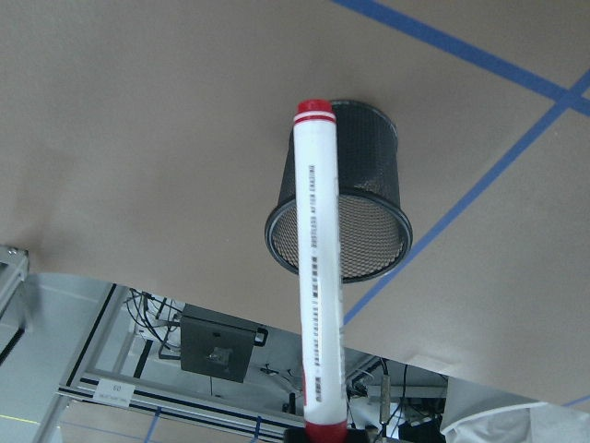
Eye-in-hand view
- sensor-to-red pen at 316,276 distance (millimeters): 138
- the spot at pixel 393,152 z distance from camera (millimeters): 292
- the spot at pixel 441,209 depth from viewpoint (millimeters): 382
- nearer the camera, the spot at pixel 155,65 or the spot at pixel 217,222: spot at pixel 155,65
